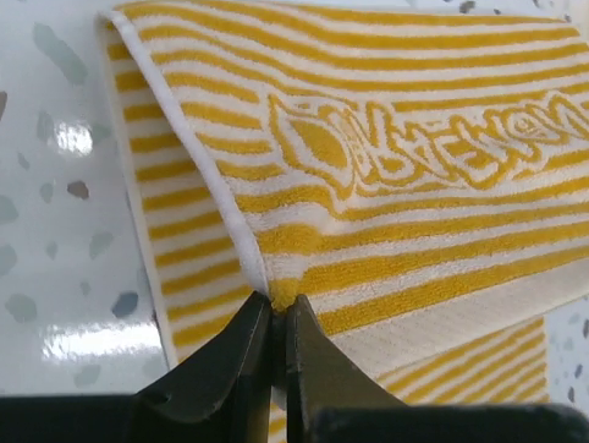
How far is the spot at pixel column 585, row 58 from me, looking through this camera?

Around 15 in

is the spot at pixel column 207, row 65 behind the spot at pixel column 159, row 400 depth-wise

Yes

More than 12 in between the camera and the spot at pixel column 407, row 297?

No

The spot at pixel column 38, row 108 and the spot at pixel column 438, row 9: which is further from the camera?

The spot at pixel column 438, row 9

Measure the straight-line distance from the spot at pixel column 38, row 108 to the spot at pixel column 159, row 400.

Around 8 in

